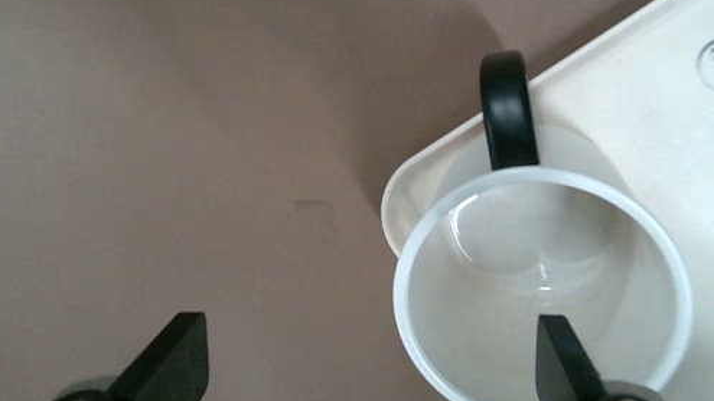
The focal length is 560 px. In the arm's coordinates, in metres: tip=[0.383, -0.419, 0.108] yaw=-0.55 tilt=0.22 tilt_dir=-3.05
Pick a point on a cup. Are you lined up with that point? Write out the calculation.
Cup: pixel (535, 230)
Where the gripper would land: (390, 299)
Offset right in the picture ≈ 0.052 m
Offset up in the picture ≈ -0.006 m (measured in the arm's xy plane; from this camera angle, the point appears above the landing spot)
Picture right, in the arm's axes = (cos(yaw), sin(yaw)) = (cos(-0.55), sin(-0.55)) = (0.853, -0.523)
Picture up, in the arm's axes = (-sin(yaw), cos(yaw)) = (0.523, 0.853)
Move = offset right × picture right + offset up × picture up = 0.052 × (0.853, -0.523) + (-0.006) × (0.523, 0.853) = (0.041, -0.032) m
Target = tip + move = (0.383, -0.419) + (0.041, -0.032) = (0.424, -0.451) m
Distance to move = √(0.041² + (-0.032)²) = 0.052 m
Lined up (within 0.02 m)? 0.052 ≥ 0.02, so no
